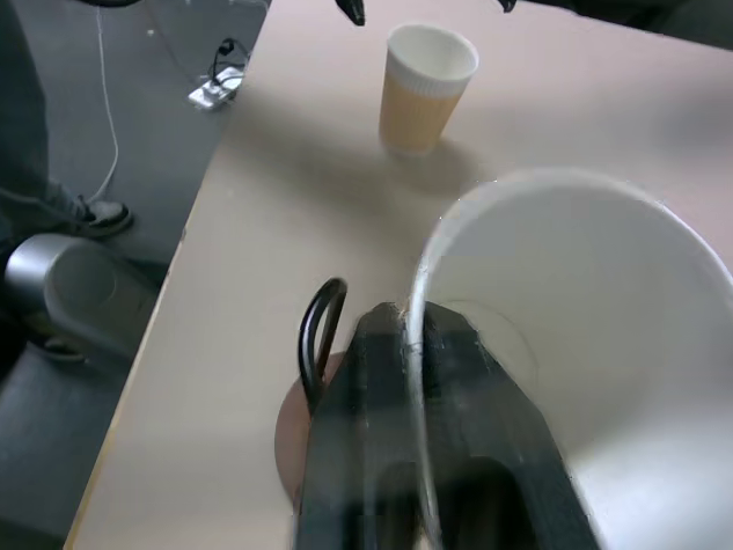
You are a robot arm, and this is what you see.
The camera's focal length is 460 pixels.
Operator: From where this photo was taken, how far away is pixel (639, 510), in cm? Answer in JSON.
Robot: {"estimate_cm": 9.8}
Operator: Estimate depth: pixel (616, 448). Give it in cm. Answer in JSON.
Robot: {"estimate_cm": 11.1}
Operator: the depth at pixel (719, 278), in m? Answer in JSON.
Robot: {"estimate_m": 0.095}
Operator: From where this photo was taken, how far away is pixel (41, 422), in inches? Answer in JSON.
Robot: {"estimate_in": 35.8}
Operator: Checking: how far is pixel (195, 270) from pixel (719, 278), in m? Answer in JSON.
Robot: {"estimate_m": 0.274}
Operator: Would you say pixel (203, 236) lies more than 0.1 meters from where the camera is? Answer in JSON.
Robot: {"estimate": true}
